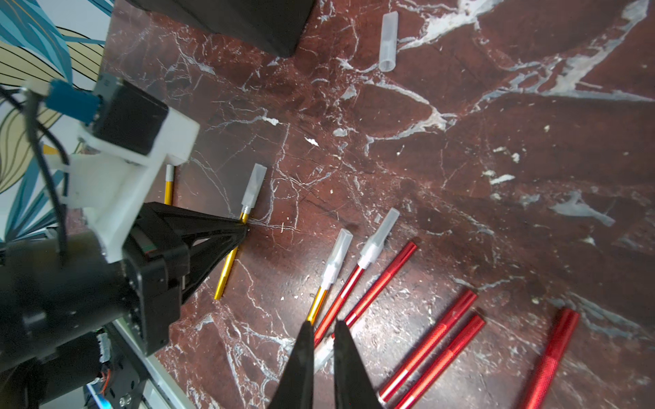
| pixel (115, 93) camera depth | 0.112m. |
| dist pixel (115, 93) to pixel (452, 223) | 0.205m. |
| camera range to pixel (452, 223) | 0.157m. |
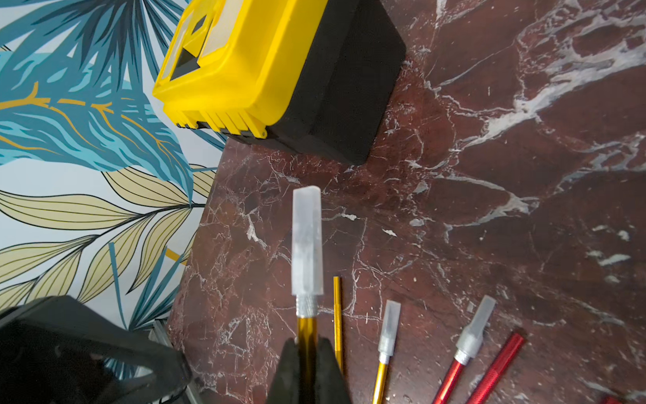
| pixel (230, 242) camera depth | 0.461m. |
| dist pixel (409, 30) to pixel (601, 183) | 0.242m. |
| camera range to pixel (615, 78) | 0.188m. |
